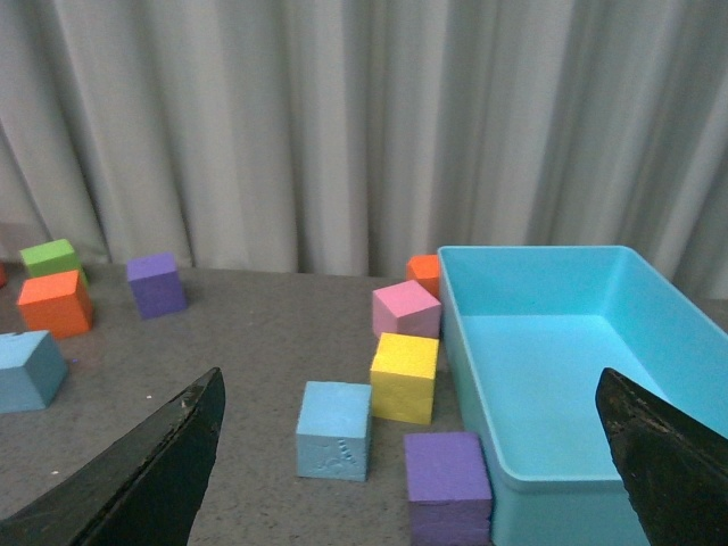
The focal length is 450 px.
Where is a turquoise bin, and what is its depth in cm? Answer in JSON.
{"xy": [539, 317], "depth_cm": 60.3}
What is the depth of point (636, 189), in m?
0.62
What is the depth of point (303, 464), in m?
0.39
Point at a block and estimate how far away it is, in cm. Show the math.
Location: (334, 418)
Opposite edges: (330, 477), (337, 382)
Size in pixels = sqrt((337 - 330)**2 + (477 - 382)**2) = 95 px
True size ~ 8.2 cm
Depth = focal length * true size / size in pixels = 450 * 8.2 / 95 = 38.8 cm
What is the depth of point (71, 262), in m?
0.64
